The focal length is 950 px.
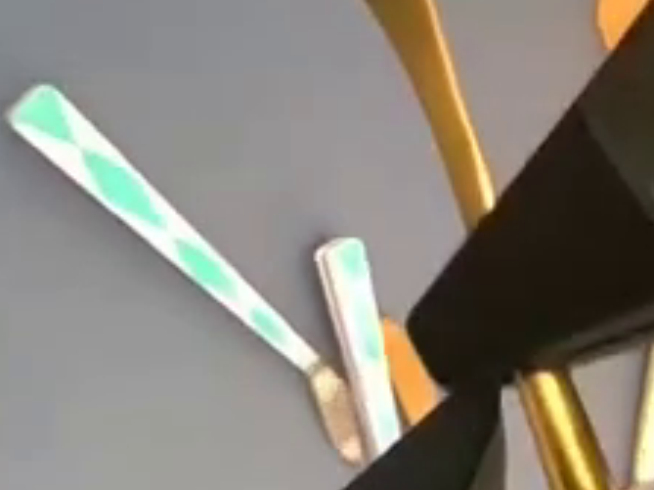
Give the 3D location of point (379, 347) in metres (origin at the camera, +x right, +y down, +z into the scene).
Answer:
(0.020, 0.037, 0.343)

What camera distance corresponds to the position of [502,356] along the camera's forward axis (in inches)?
5.18

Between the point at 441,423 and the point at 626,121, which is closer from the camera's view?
the point at 441,423

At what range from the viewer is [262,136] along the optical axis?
0.316 m

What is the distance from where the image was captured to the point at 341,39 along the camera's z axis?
0.327 metres

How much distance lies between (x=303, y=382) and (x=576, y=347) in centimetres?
21.4

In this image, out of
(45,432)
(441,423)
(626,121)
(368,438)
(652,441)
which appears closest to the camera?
(441,423)

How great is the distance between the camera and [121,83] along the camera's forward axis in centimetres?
29.0

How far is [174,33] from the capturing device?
0.974ft

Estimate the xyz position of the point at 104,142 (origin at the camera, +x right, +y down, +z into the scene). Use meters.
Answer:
(-0.060, -0.028, 0.284)

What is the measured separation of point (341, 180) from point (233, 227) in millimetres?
43

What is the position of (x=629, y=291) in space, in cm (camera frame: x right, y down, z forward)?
(4.0, 0.6, 12.1)

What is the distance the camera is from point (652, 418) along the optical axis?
436 millimetres

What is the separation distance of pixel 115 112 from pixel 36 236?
0.041 metres

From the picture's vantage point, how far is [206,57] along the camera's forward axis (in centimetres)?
30.3

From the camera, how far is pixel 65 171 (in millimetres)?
279

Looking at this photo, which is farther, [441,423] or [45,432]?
[45,432]

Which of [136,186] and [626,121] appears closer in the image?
[626,121]

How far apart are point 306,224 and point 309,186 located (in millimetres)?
13

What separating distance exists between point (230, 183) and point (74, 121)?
0.052m

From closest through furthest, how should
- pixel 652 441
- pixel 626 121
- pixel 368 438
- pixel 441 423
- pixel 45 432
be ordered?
pixel 441 423, pixel 626 121, pixel 45 432, pixel 368 438, pixel 652 441

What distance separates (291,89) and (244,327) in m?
0.078

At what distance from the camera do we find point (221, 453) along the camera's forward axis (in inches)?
12.66
